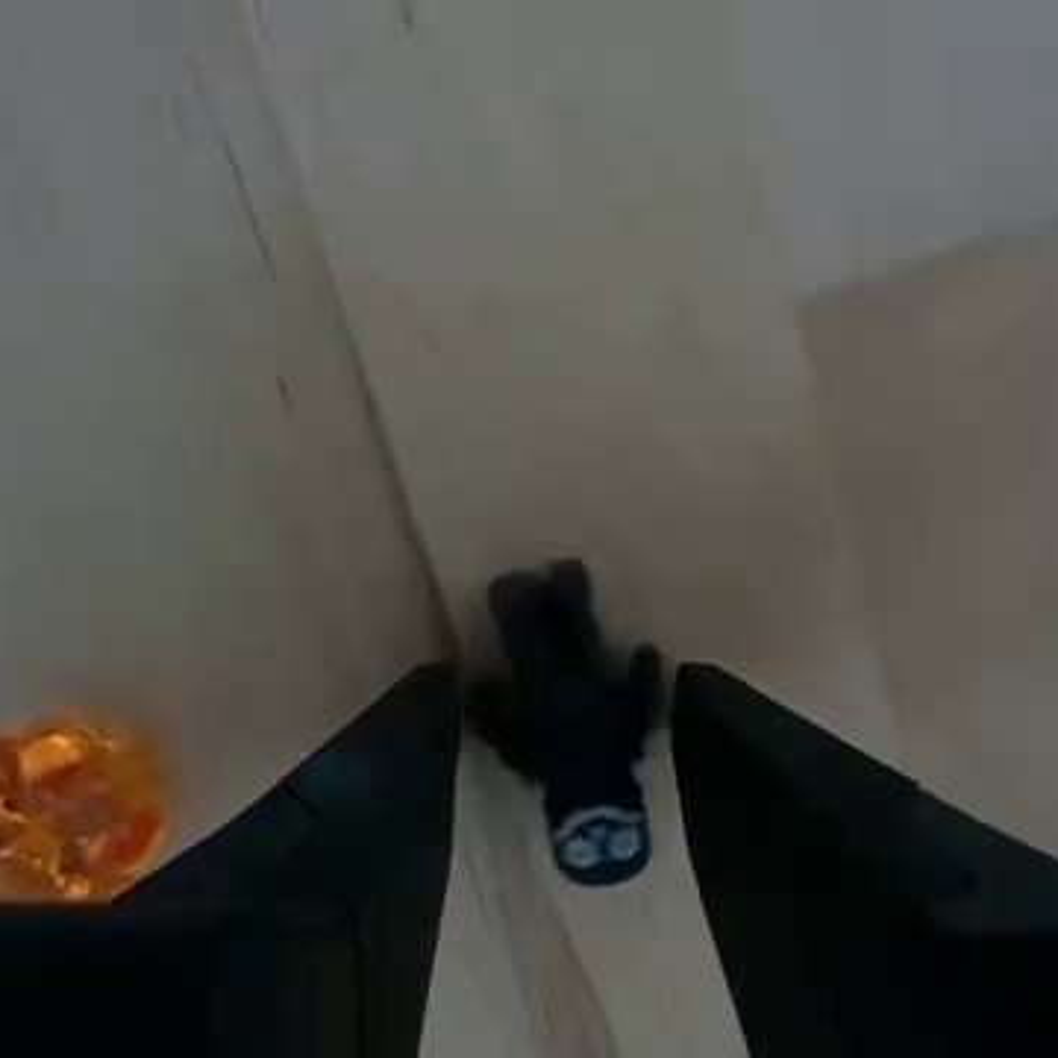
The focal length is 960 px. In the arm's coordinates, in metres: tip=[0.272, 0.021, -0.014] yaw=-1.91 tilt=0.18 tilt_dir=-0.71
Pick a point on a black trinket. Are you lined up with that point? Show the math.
Black trinket: at (571, 721)
Where the gripper would land: (566, 693)
Gap right in the picture ≈ -0.001 m
Gap up in the picture ≈ 0.001 m
Picture right, in the arm's axes = (cos(yaw), sin(yaw)) = (cos(-1.91), sin(-1.91)) = (-0.333, -0.943)
Picture up, in the arm's axes = (-sin(yaw), cos(yaw)) = (0.943, -0.333)
Move = gap right · picture right + gap up · picture up = -0.001 · (-0.333, -0.943) + 0.001 · (0.943, -0.333) = (0.001, 0.001) m
Target = tip + move = (0.272, 0.021) + (0.001, 0.001) = (0.273, 0.022) m
Length of the move = √(0.001² + 0.001²) = 0.001 m
Lined up (within 0.02 m)? 0.001 < 0.02, so yes
